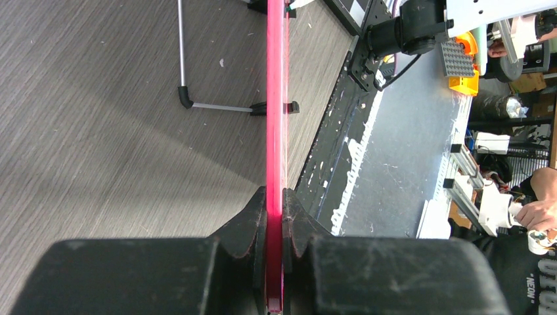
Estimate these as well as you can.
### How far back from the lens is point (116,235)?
about 29 cm

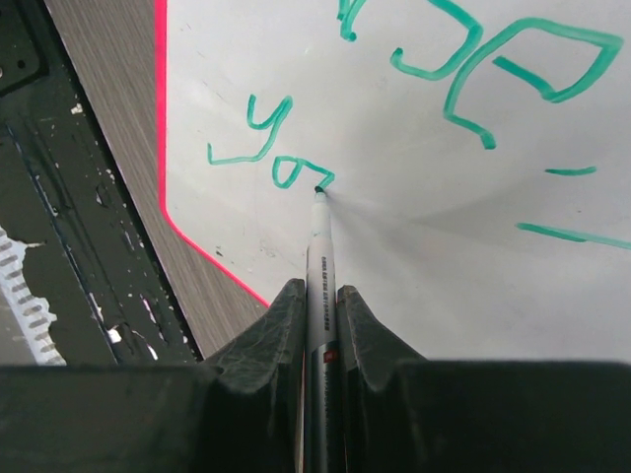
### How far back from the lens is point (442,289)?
about 18 cm

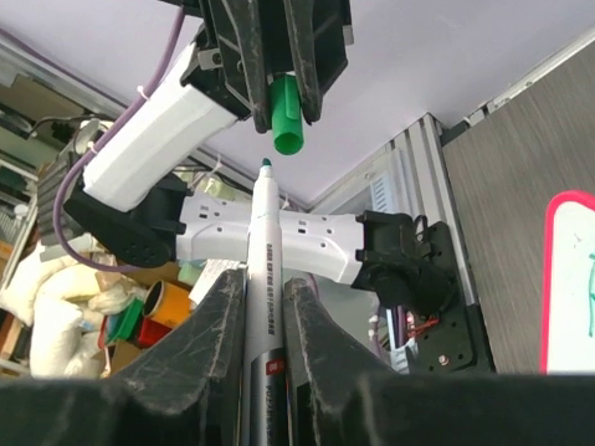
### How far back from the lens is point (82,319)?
about 297 cm

